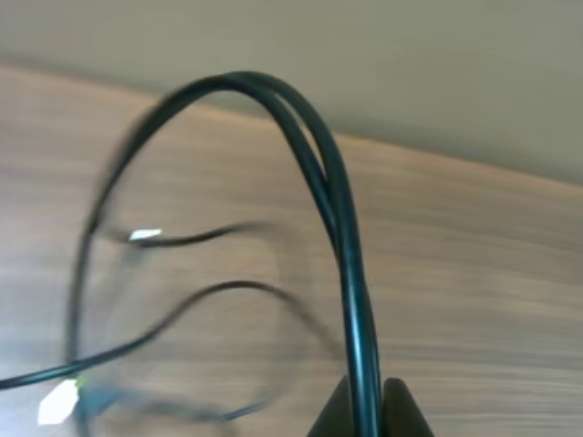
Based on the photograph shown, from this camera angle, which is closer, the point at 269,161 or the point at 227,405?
the point at 227,405

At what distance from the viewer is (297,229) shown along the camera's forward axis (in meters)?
0.472

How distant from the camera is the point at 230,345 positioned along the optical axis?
0.408 metres

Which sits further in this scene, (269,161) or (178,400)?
(269,161)

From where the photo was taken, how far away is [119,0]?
0.441m

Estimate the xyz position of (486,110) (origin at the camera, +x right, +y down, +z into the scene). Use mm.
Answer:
(200, -111, 515)

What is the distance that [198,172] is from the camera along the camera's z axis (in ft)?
1.583

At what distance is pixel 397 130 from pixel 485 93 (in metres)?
0.099

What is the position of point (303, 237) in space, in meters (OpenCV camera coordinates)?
(0.012, 0.016, 0.470)

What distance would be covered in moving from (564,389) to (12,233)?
1.542 ft

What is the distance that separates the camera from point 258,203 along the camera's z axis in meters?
0.479

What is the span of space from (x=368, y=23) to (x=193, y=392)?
32.1cm

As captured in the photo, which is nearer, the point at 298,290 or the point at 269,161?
the point at 298,290

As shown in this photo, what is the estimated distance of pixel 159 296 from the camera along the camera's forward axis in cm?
41.8

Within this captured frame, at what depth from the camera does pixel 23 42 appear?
19.14 inches

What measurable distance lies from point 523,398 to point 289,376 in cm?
20.6

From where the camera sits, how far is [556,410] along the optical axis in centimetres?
42.9

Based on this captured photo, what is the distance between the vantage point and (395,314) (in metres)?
0.447

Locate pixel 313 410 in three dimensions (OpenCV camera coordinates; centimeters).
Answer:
(1.7, 14.3, 39.4)

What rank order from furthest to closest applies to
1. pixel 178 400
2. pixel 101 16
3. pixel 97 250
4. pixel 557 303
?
pixel 557 303 > pixel 101 16 > pixel 97 250 > pixel 178 400

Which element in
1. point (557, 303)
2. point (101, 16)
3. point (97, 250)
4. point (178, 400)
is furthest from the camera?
point (557, 303)

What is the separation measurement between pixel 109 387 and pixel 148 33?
0.285 meters
